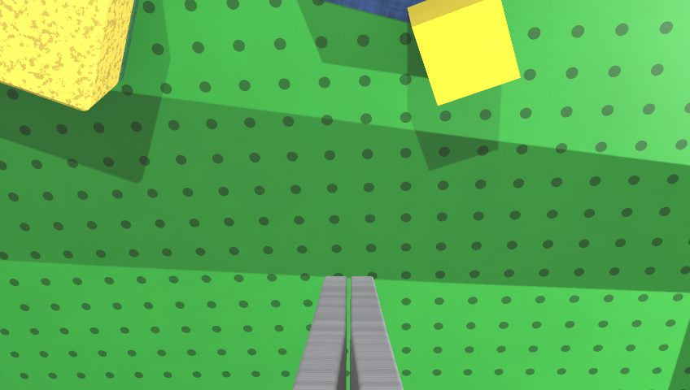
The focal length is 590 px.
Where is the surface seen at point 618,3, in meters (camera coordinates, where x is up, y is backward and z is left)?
(0.079, -0.244, -0.113)

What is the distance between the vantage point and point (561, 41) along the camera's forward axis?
0.25 metres

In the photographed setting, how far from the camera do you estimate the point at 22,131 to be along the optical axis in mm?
283

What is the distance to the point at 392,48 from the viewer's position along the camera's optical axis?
0.26m

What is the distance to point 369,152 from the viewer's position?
28.2cm

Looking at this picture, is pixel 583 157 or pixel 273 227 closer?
pixel 583 157

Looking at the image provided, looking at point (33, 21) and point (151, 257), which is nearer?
point (33, 21)

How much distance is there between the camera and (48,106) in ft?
0.91

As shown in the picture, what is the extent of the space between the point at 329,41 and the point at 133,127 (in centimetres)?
10.2

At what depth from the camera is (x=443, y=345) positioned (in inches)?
13.40

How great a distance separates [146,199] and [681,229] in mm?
269

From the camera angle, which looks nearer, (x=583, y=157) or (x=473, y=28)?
(x=473, y=28)

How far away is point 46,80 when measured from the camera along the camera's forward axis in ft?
0.75

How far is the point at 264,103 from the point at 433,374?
191 millimetres

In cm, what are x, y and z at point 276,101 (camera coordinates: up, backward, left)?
(4.3, -27.1, 3.1)

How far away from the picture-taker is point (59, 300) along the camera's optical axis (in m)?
0.34

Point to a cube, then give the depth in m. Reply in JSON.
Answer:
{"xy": [463, 45], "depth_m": 0.221}

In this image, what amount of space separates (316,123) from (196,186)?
2.76 inches
